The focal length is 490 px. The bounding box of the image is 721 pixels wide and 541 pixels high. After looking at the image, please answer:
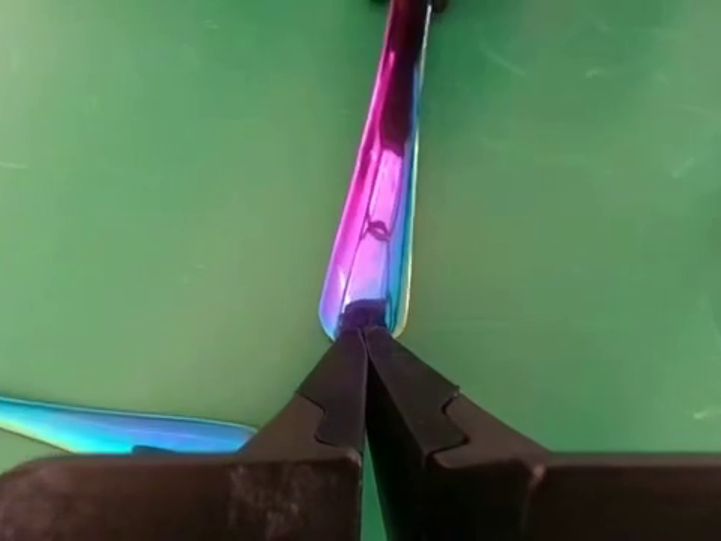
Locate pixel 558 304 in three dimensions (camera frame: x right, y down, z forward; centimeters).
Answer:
(4.3, 0.7, 11.1)

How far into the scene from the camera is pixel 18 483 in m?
0.033

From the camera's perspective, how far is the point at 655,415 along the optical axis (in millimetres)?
107

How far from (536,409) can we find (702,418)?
3.5cm

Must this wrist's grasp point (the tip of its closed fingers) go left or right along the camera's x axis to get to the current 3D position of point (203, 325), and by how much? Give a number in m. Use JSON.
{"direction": "left", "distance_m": 0.036}

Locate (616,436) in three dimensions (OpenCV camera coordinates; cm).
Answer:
(5.4, 3.5, 10.6)

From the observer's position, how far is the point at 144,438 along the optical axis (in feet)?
0.334

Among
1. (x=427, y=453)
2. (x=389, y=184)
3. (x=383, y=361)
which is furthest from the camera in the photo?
(x=389, y=184)

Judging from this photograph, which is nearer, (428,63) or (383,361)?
(383,361)

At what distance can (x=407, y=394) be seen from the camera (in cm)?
7.6

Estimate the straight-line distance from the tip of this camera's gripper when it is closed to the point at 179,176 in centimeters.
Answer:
6.1

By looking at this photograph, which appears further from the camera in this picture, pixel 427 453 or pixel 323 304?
pixel 323 304

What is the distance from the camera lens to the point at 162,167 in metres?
0.113

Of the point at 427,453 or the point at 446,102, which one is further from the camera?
the point at 446,102

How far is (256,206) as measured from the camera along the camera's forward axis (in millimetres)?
112

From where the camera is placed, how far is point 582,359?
0.109 m

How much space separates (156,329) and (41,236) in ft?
0.119

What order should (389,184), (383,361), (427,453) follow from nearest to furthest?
(427,453)
(383,361)
(389,184)

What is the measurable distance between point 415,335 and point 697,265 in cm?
6.5

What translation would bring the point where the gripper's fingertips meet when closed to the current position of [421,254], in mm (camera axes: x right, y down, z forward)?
(13, -24, 3)

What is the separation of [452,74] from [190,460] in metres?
0.112

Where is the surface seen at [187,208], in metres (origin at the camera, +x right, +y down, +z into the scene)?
(-0.041, -0.015, 0.111)

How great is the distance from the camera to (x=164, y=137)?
0.375ft

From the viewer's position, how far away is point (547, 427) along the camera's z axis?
10.6 centimetres

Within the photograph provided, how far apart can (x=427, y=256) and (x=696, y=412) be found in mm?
65

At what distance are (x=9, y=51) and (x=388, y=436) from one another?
131 mm
